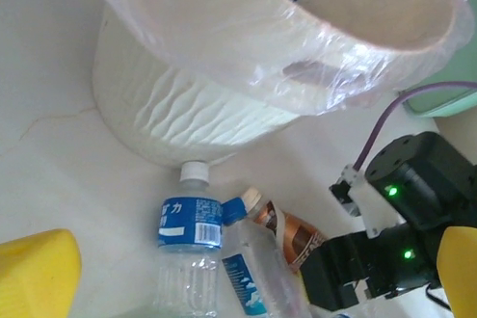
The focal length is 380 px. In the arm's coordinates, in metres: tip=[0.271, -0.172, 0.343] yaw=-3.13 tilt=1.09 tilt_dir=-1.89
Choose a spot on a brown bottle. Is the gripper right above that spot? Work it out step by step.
Brown bottle: at (297, 237)
Going straight down, the gripper lands at: (72, 312)
Error right in the picture ≈ 0.214 m
Error up in the picture ≈ 0.077 m
Picture right, in the arm's axes = (cos(yaw), sin(yaw)) = (cos(-3.13), sin(-3.13)) = (-1.000, -0.012)
Picture up, in the arm's axes = (-sin(yaw), cos(yaw)) = (0.012, -1.000)
Move = error right * picture right + error up * picture up = 0.214 * (-1.000, -0.012) + 0.077 * (0.012, -1.000) = (-0.213, -0.080) m
Target = tip + move = (0.271, -0.172) + (-0.213, -0.080) = (0.058, -0.252) m
Length of the move = sqrt((-0.213)^2 + (-0.080)^2) = 0.228 m
Lined up (within 0.02 m)? 0.228 >= 0.02, so no
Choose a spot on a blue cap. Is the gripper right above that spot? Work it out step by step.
Blue cap: at (233, 209)
Going straight down, the gripper lands at: (72, 312)
Error right in the picture ≈ 0.138 m
Error up in the picture ≈ 0.100 m
Picture right, in the arm's axes = (cos(yaw), sin(yaw)) = (cos(-3.13), sin(-3.13)) = (-1.000, -0.012)
Picture up, in the arm's axes = (-sin(yaw), cos(yaw)) = (0.012, -1.000)
Move = error right * picture right + error up * picture up = 0.138 * (-1.000, -0.012) + 0.100 * (0.012, -1.000) = (-0.137, -0.102) m
Target = tip + move = (0.271, -0.172) + (-0.137, -0.102) = (0.134, -0.274) m
Length of the move = sqrt((-0.137)^2 + (-0.102)^2) = 0.171 m
Lined up (within 0.02 m)? 0.171 >= 0.02, so no
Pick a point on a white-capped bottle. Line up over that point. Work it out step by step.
White-capped bottle: at (190, 224)
Going straight down, the gripper lands at: (72, 312)
Error right in the picture ≈ 0.082 m
Error up in the picture ≈ 0.074 m
Picture right, in the arm's axes = (cos(yaw), sin(yaw)) = (cos(-3.13), sin(-3.13)) = (-1.000, -0.012)
Picture up, in the arm's axes = (-sin(yaw), cos(yaw)) = (0.012, -1.000)
Move = error right * picture right + error up * picture up = 0.082 * (-1.000, -0.012) + 0.074 * (0.012, -1.000) = (-0.081, -0.075) m
Target = tip + move = (0.271, -0.172) + (-0.081, -0.075) = (0.190, -0.247) m
Length of the move = sqrt((-0.081)^2 + (-0.075)^2) = 0.110 m
Lined up before moving (within 0.02 m)? 0.110 >= 0.02, so no
